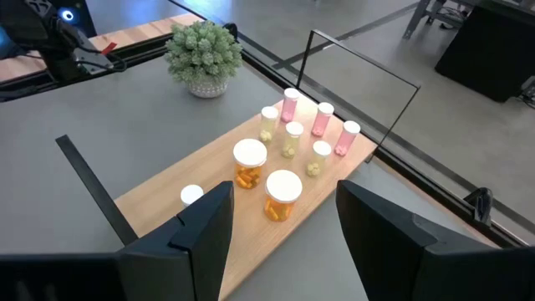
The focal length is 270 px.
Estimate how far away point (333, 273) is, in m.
0.381
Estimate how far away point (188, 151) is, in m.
0.489
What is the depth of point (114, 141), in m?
0.485
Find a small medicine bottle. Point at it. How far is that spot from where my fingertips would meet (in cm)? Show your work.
Where the fingertips would meet: at (292, 197), depth: about 10.9 cm
Small medicine bottle: at (282, 183), depth: about 33.9 cm
Forward = object depth - fingertip depth = 33.9 - 10.9 = 23.0 cm
Right of the fingertips: about 1.0 cm
Down from the fingertips: about 2.2 cm
Distance = sqrt(forward^2 + right^2 + down^2) = sqrt(23.0^2 + 1.0^2 + 2.2^2) = 23.1 cm
